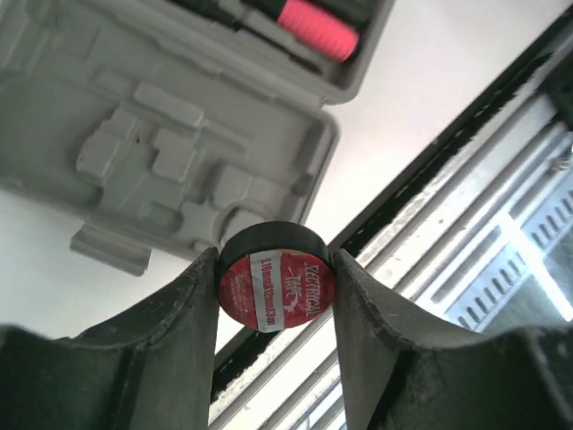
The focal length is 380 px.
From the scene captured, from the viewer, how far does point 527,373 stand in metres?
0.037

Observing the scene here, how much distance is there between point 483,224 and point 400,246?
0.258 ft

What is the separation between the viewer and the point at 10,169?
0.712ft

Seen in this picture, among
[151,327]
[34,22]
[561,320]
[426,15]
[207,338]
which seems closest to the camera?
[151,327]

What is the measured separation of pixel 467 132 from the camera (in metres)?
0.315

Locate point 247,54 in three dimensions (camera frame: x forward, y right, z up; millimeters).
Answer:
(236, -24, 100)

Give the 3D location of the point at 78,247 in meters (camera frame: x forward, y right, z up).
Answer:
(0.199, -0.110, -0.017)

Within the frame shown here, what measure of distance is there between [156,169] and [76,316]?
0.105m

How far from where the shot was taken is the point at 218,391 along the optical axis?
0.865 ft

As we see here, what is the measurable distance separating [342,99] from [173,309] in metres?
0.202

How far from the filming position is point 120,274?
0.241m

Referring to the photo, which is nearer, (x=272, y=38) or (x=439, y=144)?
(x=272, y=38)

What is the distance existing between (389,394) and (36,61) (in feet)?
0.827

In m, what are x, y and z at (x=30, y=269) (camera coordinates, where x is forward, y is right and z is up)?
(0.226, -0.154, -0.033)

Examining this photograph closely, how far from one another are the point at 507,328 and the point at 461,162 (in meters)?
0.149

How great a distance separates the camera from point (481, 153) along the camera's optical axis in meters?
0.314

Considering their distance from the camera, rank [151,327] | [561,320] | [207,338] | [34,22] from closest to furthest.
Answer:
[151,327]
[207,338]
[34,22]
[561,320]

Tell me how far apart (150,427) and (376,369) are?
4.5 cm

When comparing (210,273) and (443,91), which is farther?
(443,91)

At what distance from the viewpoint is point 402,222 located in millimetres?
297

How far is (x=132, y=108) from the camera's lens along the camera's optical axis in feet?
0.759

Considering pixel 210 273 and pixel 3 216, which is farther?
pixel 3 216

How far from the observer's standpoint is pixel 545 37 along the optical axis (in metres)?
0.331
